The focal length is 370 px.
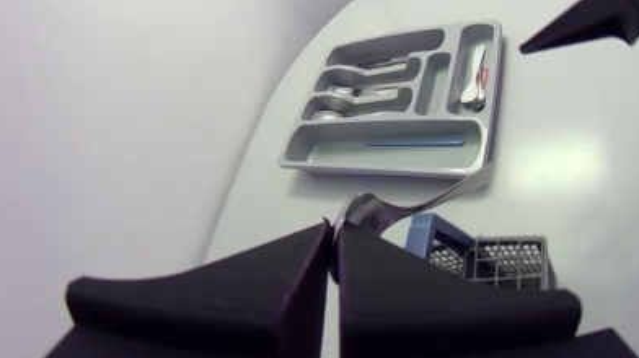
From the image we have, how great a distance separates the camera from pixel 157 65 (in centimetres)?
70.2

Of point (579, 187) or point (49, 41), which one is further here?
point (49, 41)

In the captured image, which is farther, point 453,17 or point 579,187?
point 453,17

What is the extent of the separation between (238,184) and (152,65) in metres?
0.320

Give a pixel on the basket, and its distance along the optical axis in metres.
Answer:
[506, 259], 0.272 metres

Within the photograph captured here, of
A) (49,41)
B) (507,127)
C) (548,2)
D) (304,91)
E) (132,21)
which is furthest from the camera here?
(304,91)

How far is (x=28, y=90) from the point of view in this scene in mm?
498

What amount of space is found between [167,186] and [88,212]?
0.589 feet

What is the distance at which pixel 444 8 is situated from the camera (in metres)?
0.655

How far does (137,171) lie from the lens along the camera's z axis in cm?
67.2

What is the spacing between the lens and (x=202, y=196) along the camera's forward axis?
785mm

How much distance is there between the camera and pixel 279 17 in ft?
3.157

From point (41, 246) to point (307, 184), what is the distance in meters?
0.511

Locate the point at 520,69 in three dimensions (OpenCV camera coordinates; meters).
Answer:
(0.302, -0.159, 0.477)

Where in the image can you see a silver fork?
(378, 209)

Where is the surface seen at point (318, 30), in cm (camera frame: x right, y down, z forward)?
(-0.6, -46.0, 107.9)

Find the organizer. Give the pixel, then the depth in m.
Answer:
(392, 168), 0.494 m

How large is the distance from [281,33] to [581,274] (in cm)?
91.9

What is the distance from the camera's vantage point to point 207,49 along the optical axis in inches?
31.27

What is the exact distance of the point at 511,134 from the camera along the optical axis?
44.6 centimetres
